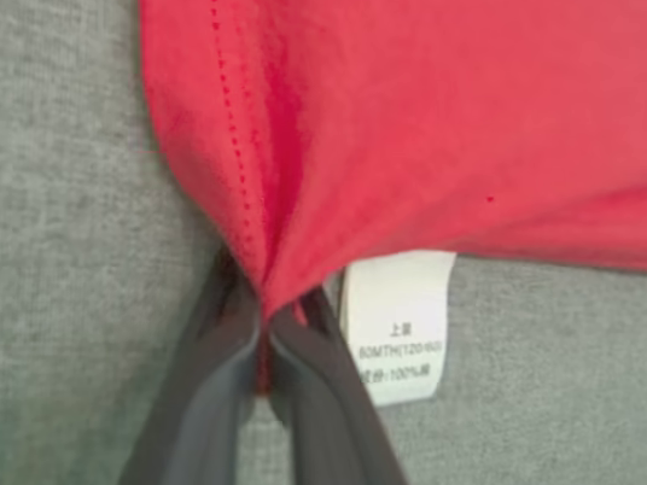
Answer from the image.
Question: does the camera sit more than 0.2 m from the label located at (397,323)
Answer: No

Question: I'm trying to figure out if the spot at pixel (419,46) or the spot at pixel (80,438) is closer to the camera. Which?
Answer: spot at pixel (80,438)

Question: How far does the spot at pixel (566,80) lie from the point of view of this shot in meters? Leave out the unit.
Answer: 0.162

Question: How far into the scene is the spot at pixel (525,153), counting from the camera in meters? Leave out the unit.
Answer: 0.145

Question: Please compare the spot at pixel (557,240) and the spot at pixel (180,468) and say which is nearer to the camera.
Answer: spot at pixel (180,468)

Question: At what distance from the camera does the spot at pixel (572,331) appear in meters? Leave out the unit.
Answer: 0.165

